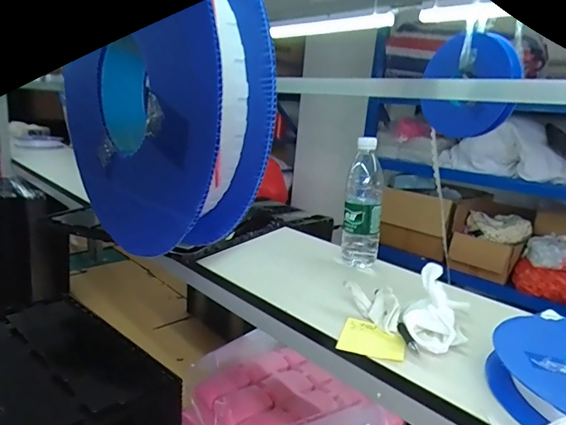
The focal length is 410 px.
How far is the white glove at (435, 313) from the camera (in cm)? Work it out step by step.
Opposite edges: (434, 262), (434, 354)
Real size ≈ 11.5 cm
Apparent size = 354 - 262 = 92 px
Distance = focal length · real size / apparent size = 410 · 11.5 / 92 = 51.2 cm
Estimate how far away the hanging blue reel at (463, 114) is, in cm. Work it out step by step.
Opposite edges: (473, 32), (473, 137)
Real size ≈ 21.6 cm
Apparent size = 137 - 32 = 105 px
Distance = focal length · real size / apparent size = 410 · 21.6 / 105 = 84.3 cm
